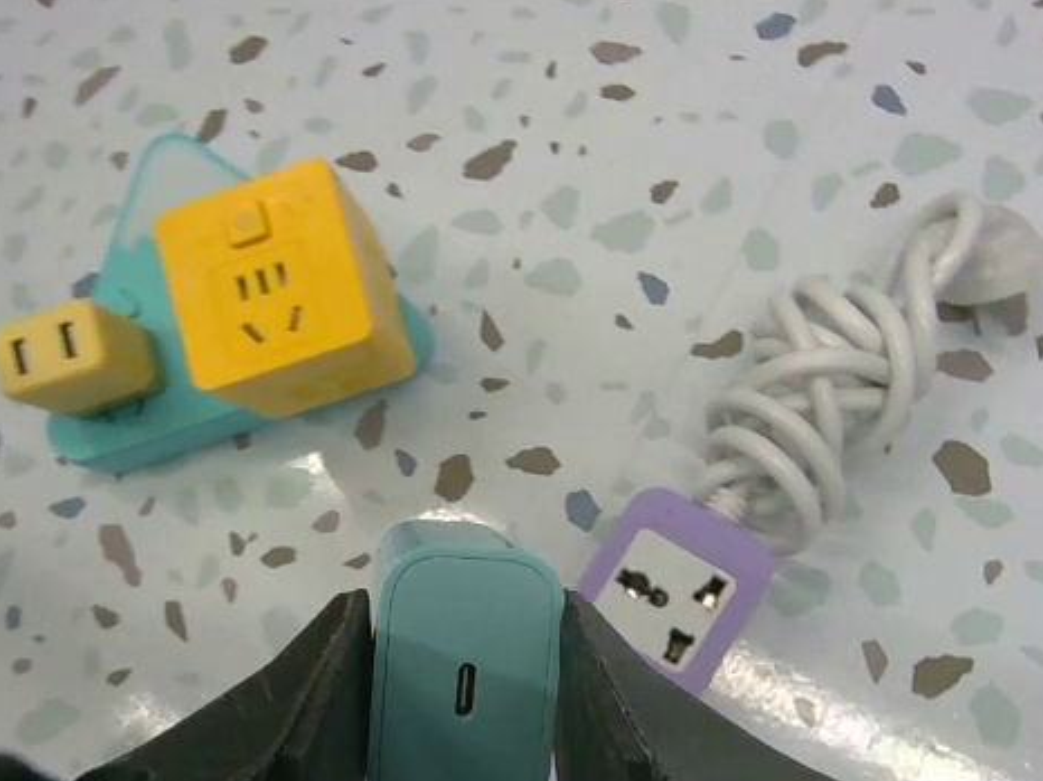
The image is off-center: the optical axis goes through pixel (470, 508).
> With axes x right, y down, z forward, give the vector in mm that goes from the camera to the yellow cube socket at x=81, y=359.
(-127, -49, 287)
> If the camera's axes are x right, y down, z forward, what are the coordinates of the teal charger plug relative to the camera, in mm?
(0, 14, 127)
